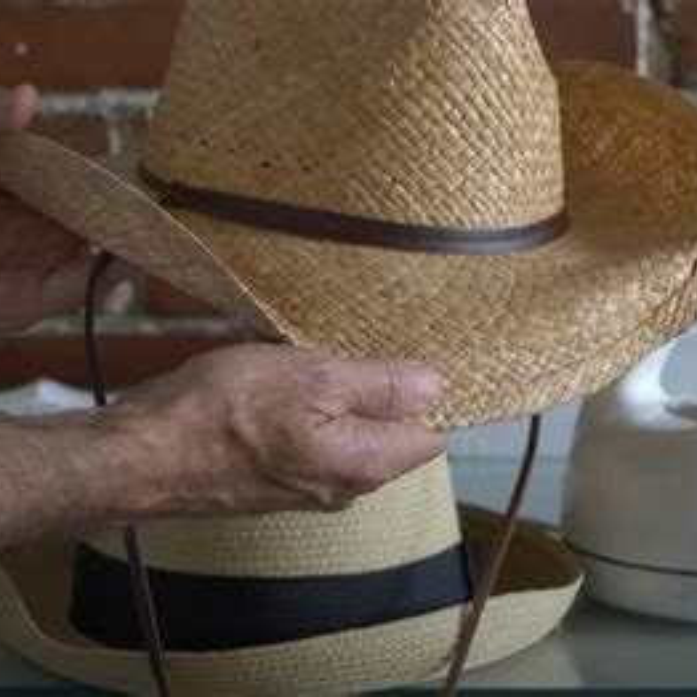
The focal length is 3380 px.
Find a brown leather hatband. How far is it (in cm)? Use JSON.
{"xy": [357, 224], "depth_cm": 158.9}
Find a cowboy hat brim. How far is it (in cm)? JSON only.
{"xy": [461, 301], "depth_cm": 157.4}
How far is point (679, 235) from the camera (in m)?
1.67
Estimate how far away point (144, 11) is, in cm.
210.3
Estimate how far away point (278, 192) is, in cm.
159.6
